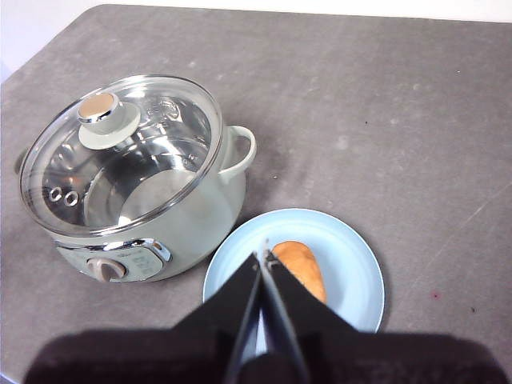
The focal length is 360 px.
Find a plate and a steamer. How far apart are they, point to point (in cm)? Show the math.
Plate: at (352, 271), depth ≈ 42.3 cm
Steamer: at (212, 213), depth ≈ 41.2 cm
Gap in the image plane ≈ 17.7 cm
Depth gap = 42.3 - 41.2 = 1.1 cm
Distance = √(gap in the image plane² + depth gap²) = √(17.7² + 1.1²) = 17.7 cm
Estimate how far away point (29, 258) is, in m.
0.520
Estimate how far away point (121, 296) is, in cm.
46.3
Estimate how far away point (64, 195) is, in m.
0.436
